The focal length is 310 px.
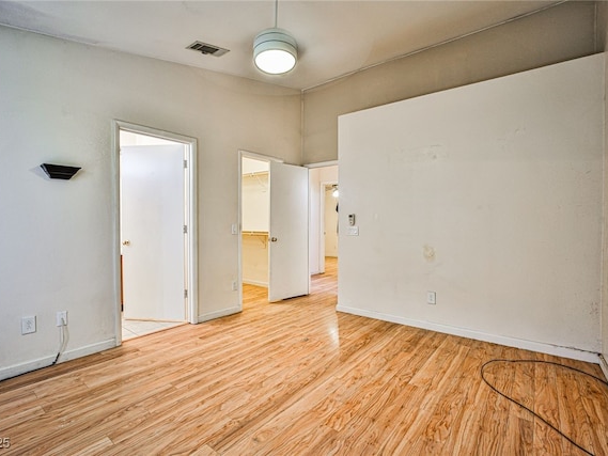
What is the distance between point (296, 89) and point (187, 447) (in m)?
4.65

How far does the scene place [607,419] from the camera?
1.95 metres

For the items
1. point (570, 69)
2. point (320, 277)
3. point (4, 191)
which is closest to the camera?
point (4, 191)

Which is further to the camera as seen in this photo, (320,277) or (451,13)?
(320,277)

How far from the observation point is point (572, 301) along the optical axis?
109 inches

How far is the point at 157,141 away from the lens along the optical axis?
174 inches

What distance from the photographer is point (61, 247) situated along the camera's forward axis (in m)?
2.60

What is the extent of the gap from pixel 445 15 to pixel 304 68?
5.53 ft

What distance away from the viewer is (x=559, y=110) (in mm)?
2796

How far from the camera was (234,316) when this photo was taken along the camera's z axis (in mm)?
3913

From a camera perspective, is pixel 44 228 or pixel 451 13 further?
pixel 451 13

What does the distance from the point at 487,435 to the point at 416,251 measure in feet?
6.56

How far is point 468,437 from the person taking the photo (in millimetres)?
1764

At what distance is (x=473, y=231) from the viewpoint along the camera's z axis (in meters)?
3.19

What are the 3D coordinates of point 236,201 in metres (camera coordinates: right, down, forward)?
(-0.90, -0.36, 4.02)

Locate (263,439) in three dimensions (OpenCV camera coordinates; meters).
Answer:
(-0.23, 1.19, 1.71)

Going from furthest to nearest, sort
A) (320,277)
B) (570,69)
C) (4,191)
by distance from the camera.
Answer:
1. (320,277)
2. (570,69)
3. (4,191)

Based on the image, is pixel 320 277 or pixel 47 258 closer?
pixel 47 258

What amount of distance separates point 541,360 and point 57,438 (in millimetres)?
3616

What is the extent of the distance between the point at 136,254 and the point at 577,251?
14.9 feet

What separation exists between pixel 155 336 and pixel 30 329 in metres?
1.09

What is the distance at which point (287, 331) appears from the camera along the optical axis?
338cm

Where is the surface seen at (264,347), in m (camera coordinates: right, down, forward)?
(-0.39, 1.16, 2.96)
